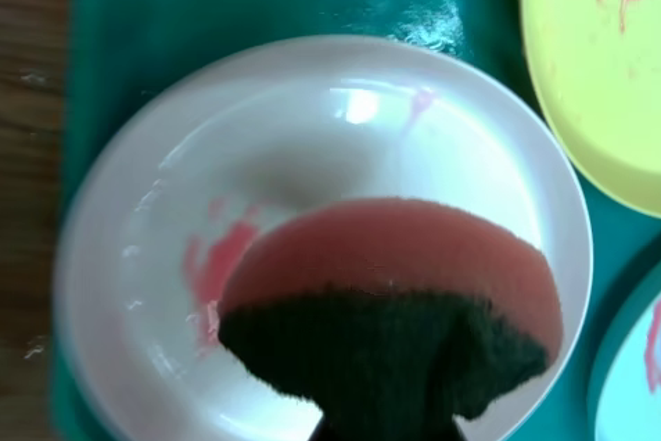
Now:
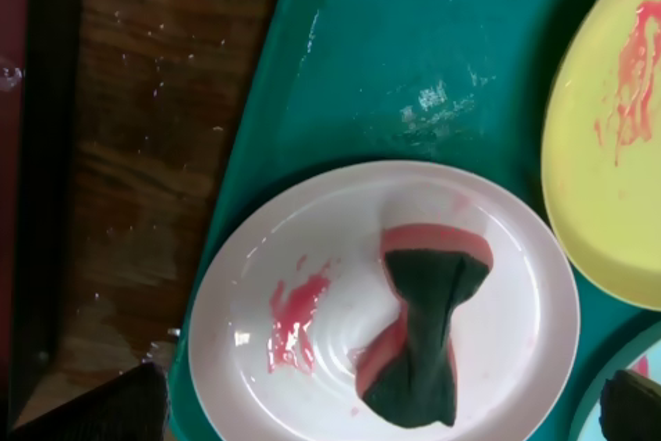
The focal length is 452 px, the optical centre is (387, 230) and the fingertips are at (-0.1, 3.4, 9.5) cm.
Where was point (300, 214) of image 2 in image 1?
[201, 138]
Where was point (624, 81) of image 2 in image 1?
out of view
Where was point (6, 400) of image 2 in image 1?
out of view
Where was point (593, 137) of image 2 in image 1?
out of view
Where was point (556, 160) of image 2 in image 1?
[542, 26]
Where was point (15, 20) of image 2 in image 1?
out of view
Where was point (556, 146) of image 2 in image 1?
[540, 6]
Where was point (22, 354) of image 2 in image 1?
out of view
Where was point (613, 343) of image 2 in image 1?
[634, 270]
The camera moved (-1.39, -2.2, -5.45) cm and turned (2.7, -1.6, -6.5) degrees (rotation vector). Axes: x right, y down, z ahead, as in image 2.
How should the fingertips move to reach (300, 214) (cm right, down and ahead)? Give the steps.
Same point in image 1: (201, 138)
Lens distortion: small
Corrected for the turn = (201, 138) rotated by (-2.7, 1.6, 6.5) degrees = (227, 142)
Parallax in x = 227 − 300 = -73 px
Pixels from centre = 227 − 387 = -160 px
Depth = (focal length × move right − pixels from centre × move ahead) / parallax = (452 × (-1.39) − (-160) × (-5.45)) / (-73) = (-628.28 − 872) / (-73) = -1500.28 / (-73) = 20.6 cm
Right of the camera = (x − centre x) × depth / focal length = (300 − 387) × 20.6 / 452 = -4.0 cm
Down from the camera = (y − centre y) × depth / focal length = (214 − 230) × 20.6 / 452 = -0.7 cm
From the fingertips = (right, down, depth) − fingertips = (-4.0, -0.7, 20.6) − (-0.1, 3.4, 9.5) = (-3.9, -4.1, 11.1) cm
Would the fingertips close on that exact spot? no
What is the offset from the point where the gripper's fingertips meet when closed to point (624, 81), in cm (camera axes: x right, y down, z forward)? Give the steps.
Same point in image 1: out of view, so can't triangulate
Depth ≈ 19.7 cm
Right of the camera ≈ 10.5 cm
Down from the camera ≈ -6.6 cm
From the fingertips = (right, down, depth) − fingertips = (10.5, -6.6, 19.7) − (-0.1, 3.4, 9.5) = (10.6, -10.0, 10.2) cm
Would the fingertips close on that exact spot? no
